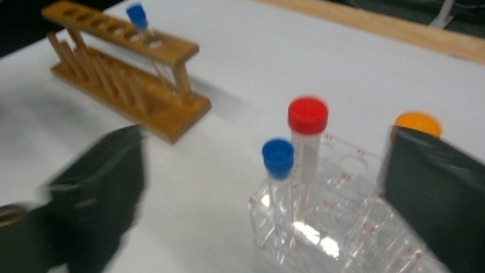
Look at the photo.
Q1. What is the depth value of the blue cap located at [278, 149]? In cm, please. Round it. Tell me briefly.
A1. The blue cap located at [278, 149] has a depth from the camera of 15 centimetres.

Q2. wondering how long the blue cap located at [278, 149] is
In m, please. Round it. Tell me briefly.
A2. Tip to tip, the blue cap located at [278, 149] measures about 0.02 metres.

